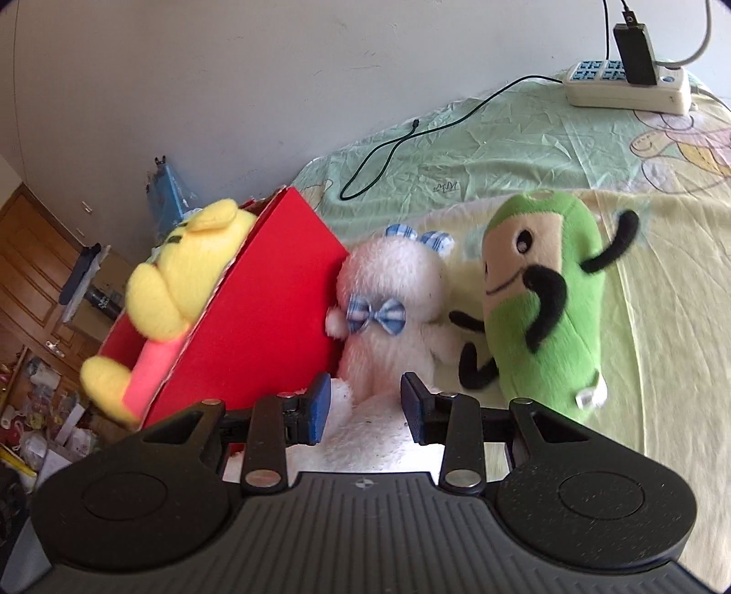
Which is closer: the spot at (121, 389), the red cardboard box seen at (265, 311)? The spot at (121, 389).
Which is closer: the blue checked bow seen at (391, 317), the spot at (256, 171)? The blue checked bow seen at (391, 317).
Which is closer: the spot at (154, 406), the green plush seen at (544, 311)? The green plush seen at (544, 311).
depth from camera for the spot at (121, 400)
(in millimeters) 150 millimeters.
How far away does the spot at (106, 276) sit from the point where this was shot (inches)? 42.1 inches.
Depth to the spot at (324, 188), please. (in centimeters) 55.1 centimeters.
